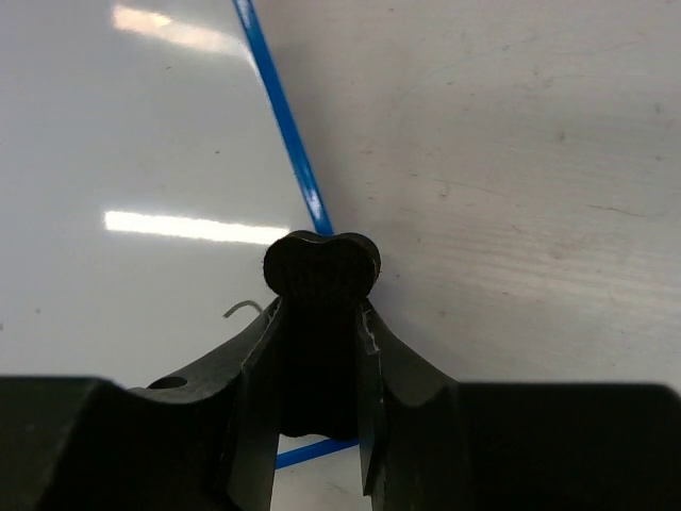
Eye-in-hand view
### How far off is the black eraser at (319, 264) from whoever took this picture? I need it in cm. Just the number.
13.8

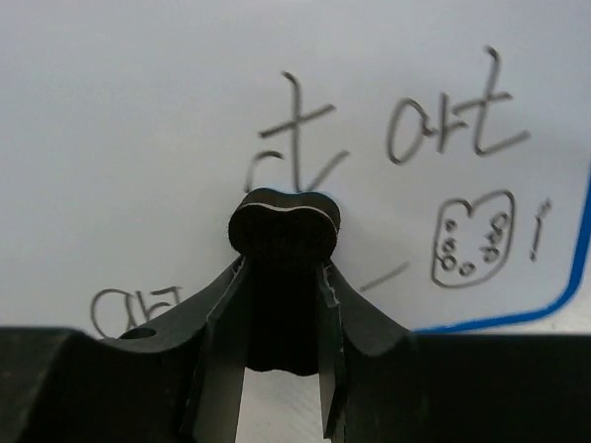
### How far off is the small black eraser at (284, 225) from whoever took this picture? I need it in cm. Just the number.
13.2

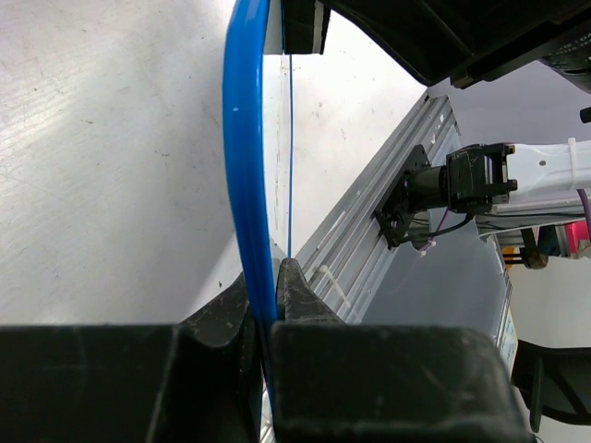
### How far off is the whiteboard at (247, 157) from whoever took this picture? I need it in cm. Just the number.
5.6

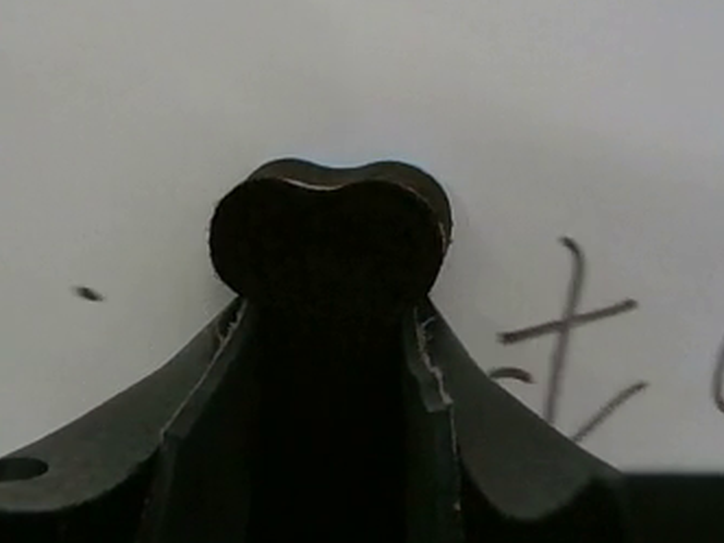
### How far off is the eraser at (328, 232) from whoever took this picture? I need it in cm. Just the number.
13.3

